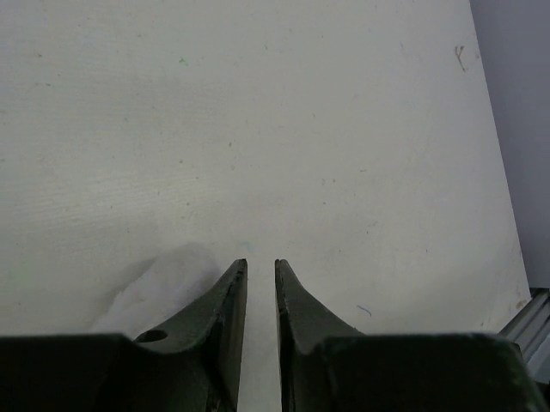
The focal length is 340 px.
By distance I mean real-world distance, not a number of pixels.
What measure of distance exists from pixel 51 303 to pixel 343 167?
26.4 cm

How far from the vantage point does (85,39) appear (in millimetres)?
210

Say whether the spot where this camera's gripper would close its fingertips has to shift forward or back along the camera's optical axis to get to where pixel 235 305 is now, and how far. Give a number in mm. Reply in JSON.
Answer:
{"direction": "back", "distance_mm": 50}

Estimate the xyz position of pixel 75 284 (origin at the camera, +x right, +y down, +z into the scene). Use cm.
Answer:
(-11.8, 4.3, 19.0)

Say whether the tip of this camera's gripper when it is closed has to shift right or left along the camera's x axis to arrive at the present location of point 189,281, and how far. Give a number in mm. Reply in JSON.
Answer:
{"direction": "left", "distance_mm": 55}

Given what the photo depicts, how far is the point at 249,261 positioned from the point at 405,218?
218 mm

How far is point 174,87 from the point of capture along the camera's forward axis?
242 mm

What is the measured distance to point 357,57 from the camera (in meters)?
0.378

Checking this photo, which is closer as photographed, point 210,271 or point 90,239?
point 90,239

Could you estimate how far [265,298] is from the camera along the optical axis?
0.266m

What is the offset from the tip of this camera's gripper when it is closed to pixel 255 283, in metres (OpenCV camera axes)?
(-0.011, 0.034, 0.114)

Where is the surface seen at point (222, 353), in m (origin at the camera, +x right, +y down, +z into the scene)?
(-0.013, 0.031, 0.072)

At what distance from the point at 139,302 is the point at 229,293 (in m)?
0.134

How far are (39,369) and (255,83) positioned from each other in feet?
0.931

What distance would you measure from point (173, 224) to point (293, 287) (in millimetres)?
145

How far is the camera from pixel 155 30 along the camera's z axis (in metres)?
0.238

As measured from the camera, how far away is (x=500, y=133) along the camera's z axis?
0.639 metres

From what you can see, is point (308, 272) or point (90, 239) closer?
point (90, 239)

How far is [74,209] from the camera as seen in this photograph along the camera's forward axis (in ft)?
0.640

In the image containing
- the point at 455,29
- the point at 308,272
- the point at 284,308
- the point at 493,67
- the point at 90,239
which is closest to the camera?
the point at 284,308

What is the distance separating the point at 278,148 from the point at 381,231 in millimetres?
153

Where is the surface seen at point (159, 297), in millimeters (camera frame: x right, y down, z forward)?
(-79, 58, 217)

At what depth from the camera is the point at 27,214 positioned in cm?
18.1

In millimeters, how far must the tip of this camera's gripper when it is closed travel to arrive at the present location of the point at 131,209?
112

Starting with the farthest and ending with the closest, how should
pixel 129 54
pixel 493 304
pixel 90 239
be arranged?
pixel 493 304, pixel 129 54, pixel 90 239

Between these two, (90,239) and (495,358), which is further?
(90,239)

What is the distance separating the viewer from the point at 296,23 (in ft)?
1.068
